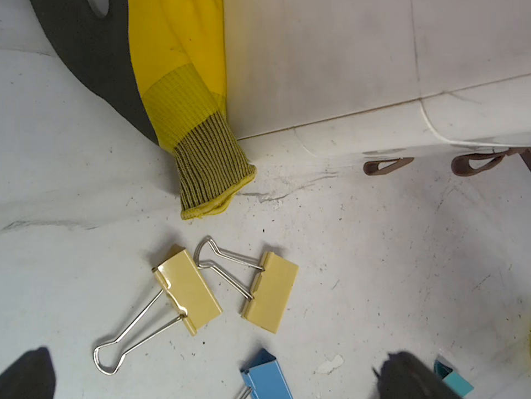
<question>If a vertical crop line were drawn between the blue clip seen at (270, 389) and the yellow clips seen at (188, 292), which side, left or right, should you keep to retain the yellow clips seen at (188, 292)?</question>
<answer>left</answer>
<question>The gripper is over the blue clip seen at (270, 389) and must go to the yellow clips seen at (188, 292). Which way across the image should it move, left or right?</question>
<answer>left</answer>
